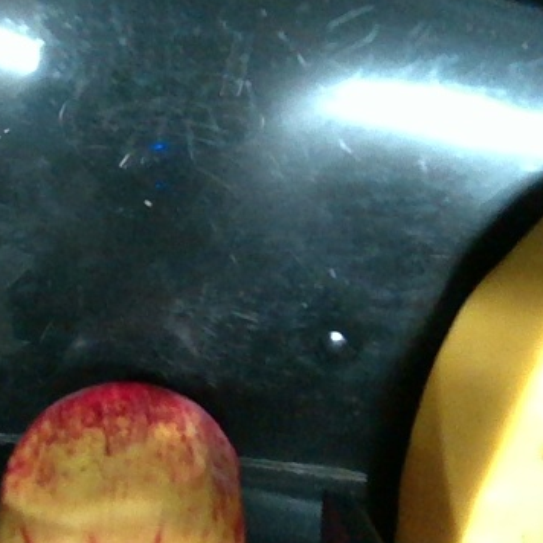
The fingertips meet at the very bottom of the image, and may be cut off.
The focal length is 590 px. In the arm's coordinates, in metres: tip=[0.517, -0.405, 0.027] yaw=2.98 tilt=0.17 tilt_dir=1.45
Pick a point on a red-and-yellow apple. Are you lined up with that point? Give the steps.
Red-and-yellow apple: pixel (115, 522)
Where the gripper would land: (147, 521)
Offset right in the image: about -0.004 m
Offset up in the image: about 0.024 m
Image right, in the arm's axes = (cos(yaw), sin(yaw)) = (cos(2.98), sin(2.98)) = (-0.987, 0.161)
Image up, in the arm's axes = (-sin(yaw), cos(yaw)) = (-0.161, -0.987)
Move = offset right * image right + offset up * image up = -0.004 * (-0.987, 0.161) + 0.024 * (-0.161, -0.987) = (0.000, -0.024) m
New position = tip + move = (0.517, -0.405) + (0.000, -0.024) = (0.517, -0.429) m
Length of the move = sqrt(0.000^2 + (-0.024)^2) = 0.024 m
Lined up (within 0.02 m)? 0.024 >= 0.02, so no
